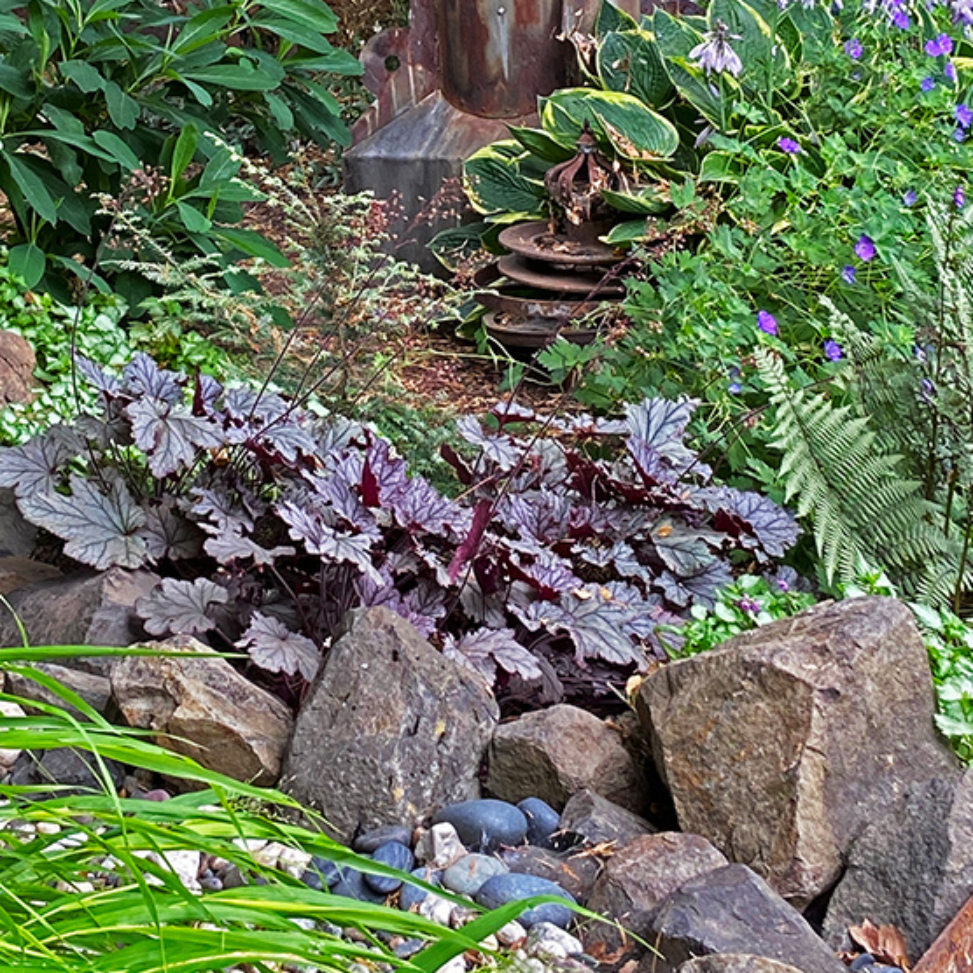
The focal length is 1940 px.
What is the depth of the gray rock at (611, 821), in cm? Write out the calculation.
Opposite edges: (571, 797), (649, 834)
Actual size ≈ 10.0 cm
Size in the image = √((649 - 571)² + (834 - 797)²) = 86 px
Depth = focal length · actual size / size in the image = 1940 · 10.0 / 86 = 225.6 cm
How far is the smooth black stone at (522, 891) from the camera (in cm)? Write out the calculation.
Opposite edges: (482, 883), (574, 916)
Actual size ≈ 10.2 cm
Size in the image = √((574 - 482)² + (916 - 883)²) = 98 px
Depth = focal length · actual size / size in the image = 1940 · 10.2 / 98 = 201.9 cm
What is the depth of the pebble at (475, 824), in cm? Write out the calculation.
Opposite edges: (433, 823), (528, 824)
Actual size ≈ 10.8 cm
Size in the image = √((528 - 433)² + (824 - 823)²) = 95 px
Depth = focal length · actual size / size in the image = 1940 · 10.8 / 95 = 220.5 cm
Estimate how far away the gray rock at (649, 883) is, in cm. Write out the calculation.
Opposite edges: (608, 918), (703, 837)
Actual size ≈ 13.3 cm
Size in the image = √((703 - 608)² + (918 - 837)²) = 125 px
Depth = focal length · actual size / size in the image = 1940 · 13.3 / 125 = 206.4 cm
